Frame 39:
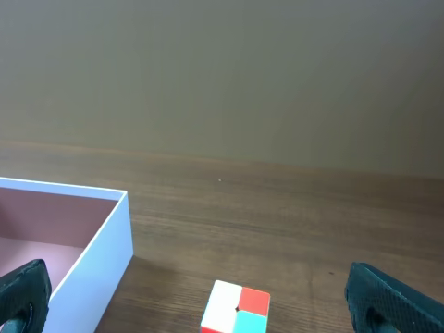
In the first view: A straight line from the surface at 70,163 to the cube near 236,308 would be 18.6 inches long.
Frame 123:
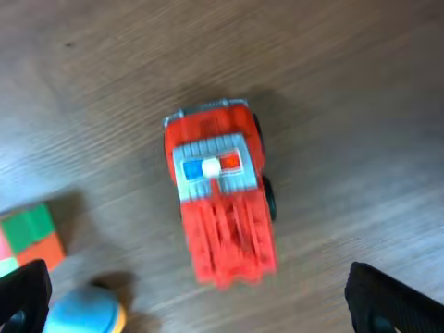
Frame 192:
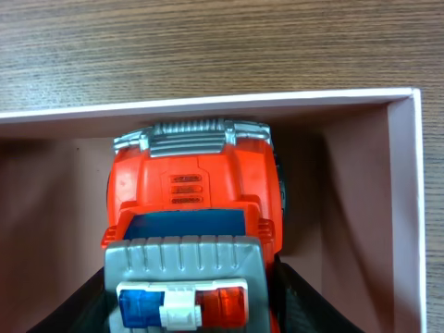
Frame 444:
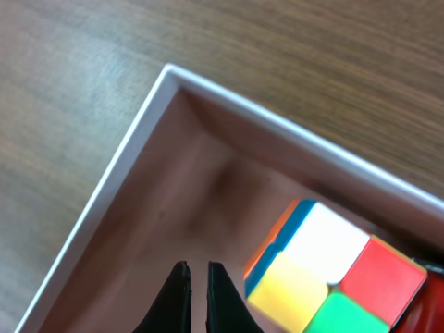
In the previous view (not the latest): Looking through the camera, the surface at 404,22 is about 6.3 inches away.
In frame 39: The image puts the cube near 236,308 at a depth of 9.9 inches.
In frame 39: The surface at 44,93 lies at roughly 24.1 inches from the camera.
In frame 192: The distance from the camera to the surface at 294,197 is 6.6 inches.
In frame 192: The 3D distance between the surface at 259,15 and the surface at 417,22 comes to 3.2 inches.
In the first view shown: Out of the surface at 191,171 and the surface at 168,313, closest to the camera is the surface at 168,313.
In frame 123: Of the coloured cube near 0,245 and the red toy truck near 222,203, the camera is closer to the red toy truck.
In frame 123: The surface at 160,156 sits 8.8 inches from the camera.
